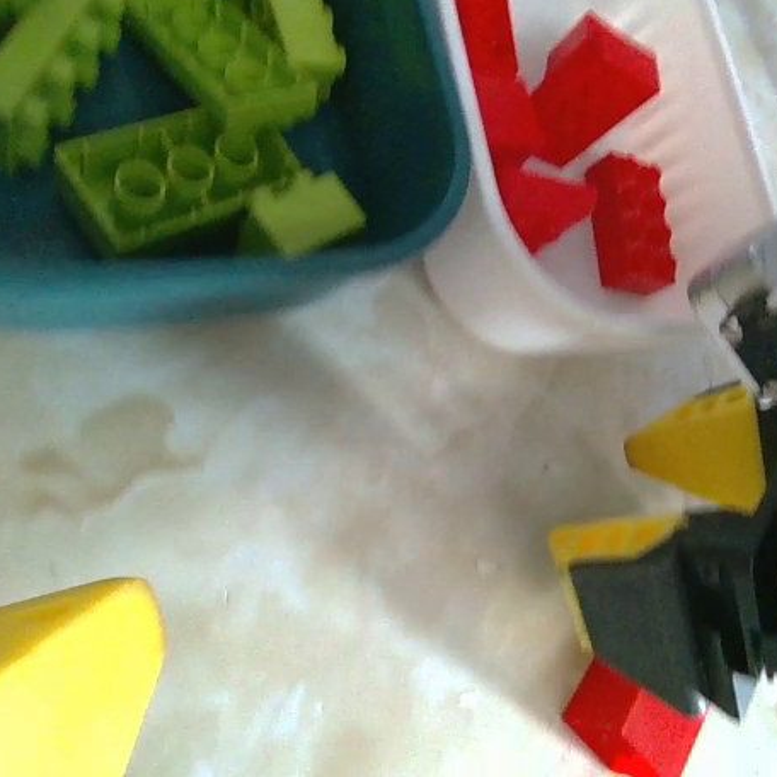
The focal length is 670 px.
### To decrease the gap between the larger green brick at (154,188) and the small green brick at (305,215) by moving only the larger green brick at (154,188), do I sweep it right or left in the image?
Right.

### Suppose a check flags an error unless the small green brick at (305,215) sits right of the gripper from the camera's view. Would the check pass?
No.

